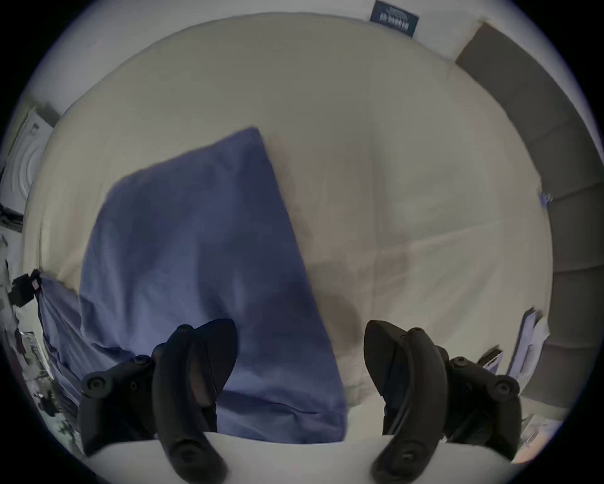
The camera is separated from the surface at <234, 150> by 11cm.
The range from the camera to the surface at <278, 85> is 13cm.
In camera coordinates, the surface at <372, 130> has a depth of 12cm.
